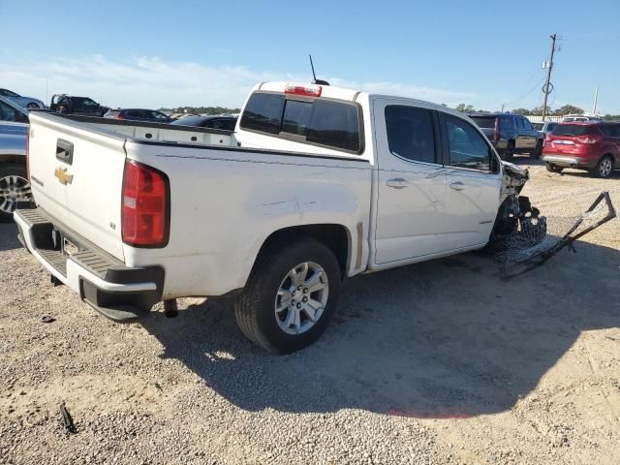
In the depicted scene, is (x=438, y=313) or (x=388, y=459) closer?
(x=388, y=459)

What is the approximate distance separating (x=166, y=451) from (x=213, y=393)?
57cm

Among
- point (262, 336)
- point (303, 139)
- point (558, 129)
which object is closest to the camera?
point (262, 336)

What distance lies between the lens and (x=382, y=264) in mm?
4234

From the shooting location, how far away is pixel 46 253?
352 centimetres

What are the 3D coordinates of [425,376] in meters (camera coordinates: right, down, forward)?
(0.81, 1.01, 3.50)

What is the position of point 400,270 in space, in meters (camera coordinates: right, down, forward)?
(1.03, 0.44, 5.67)

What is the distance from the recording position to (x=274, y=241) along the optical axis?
346 centimetres

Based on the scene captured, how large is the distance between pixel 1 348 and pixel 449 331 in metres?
3.43

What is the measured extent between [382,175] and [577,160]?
12939 millimetres

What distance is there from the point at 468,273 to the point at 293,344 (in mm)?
2933

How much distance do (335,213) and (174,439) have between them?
1.79 meters

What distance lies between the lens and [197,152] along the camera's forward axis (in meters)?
2.79

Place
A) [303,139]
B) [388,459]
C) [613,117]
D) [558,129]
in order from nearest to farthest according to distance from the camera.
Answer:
[388,459], [303,139], [558,129], [613,117]

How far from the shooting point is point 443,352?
3.87 metres

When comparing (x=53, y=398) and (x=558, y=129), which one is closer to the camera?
(x=53, y=398)

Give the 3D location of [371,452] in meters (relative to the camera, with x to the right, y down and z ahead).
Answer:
(0.33, 1.19, 2.70)

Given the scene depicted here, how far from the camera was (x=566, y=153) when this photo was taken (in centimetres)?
1474

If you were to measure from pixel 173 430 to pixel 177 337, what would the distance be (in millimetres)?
1112

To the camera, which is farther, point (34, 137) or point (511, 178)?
point (511, 178)

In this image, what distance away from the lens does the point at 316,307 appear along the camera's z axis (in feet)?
12.3

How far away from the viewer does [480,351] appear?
3.93 meters

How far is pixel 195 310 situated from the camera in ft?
14.0
